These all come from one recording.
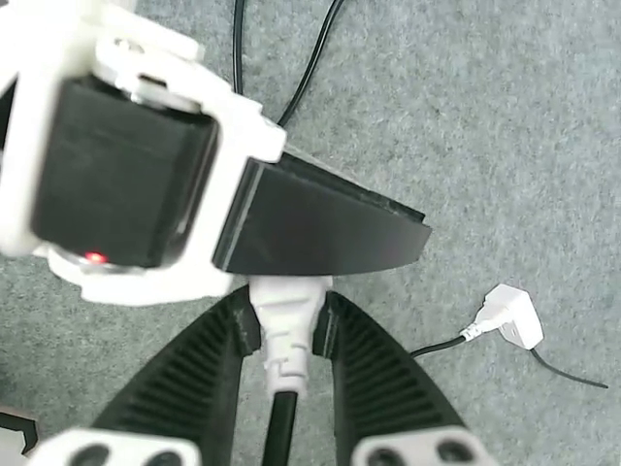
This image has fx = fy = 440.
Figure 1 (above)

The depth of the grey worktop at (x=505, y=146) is 13.6 in.
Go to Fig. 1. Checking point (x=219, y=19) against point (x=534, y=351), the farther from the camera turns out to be point (x=534, y=351).
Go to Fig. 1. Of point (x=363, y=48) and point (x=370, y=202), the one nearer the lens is point (x=370, y=202).
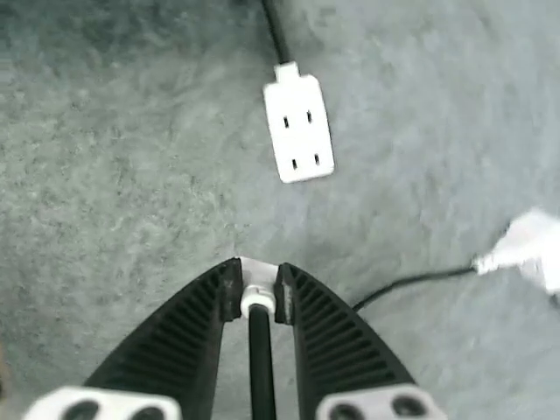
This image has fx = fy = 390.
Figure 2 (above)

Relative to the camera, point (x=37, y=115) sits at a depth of 7.4 in.
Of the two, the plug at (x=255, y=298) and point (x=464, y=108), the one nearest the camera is the plug at (x=255, y=298).
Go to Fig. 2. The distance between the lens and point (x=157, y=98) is 7.8 in.
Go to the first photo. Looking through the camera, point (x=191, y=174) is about 3.6 in away.
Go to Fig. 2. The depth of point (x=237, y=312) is 4.6 in.
